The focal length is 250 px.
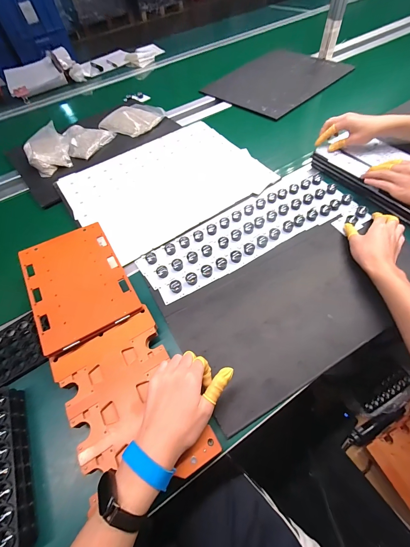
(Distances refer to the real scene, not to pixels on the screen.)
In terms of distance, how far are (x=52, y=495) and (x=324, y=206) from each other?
0.675 m

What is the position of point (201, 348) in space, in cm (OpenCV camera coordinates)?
(-0.5, 12.5, 41.8)

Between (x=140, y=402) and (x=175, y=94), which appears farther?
(x=175, y=94)

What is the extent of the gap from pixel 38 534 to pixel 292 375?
388mm

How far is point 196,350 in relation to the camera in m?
0.414

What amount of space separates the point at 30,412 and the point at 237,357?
13.24 inches

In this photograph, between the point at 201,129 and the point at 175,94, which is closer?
the point at 201,129

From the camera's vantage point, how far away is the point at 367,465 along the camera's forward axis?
2.394ft

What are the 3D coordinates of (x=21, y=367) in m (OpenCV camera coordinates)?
(-0.310, 0.159, 0.421)

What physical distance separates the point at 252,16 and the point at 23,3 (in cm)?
147.1

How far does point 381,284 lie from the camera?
1.346ft

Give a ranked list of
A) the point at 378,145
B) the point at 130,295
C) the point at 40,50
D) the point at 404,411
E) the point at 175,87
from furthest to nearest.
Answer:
1. the point at 40,50
2. the point at 175,87
3. the point at 404,411
4. the point at 378,145
5. the point at 130,295

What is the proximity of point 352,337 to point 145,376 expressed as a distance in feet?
1.101

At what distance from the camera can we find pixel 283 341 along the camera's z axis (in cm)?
41.6

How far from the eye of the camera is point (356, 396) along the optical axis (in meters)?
0.802

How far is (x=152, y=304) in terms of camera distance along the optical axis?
1.549 feet

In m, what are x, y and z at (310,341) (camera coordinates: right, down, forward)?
(0.174, 0.113, 0.412)

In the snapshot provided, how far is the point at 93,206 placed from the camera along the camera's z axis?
62.3cm

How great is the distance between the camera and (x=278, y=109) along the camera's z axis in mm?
805

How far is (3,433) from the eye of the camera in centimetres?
34.4

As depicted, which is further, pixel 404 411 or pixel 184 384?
pixel 404 411

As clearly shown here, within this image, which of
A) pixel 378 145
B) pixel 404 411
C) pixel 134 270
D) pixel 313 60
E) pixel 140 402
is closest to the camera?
pixel 140 402

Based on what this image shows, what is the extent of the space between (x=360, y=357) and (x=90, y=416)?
2.716 ft
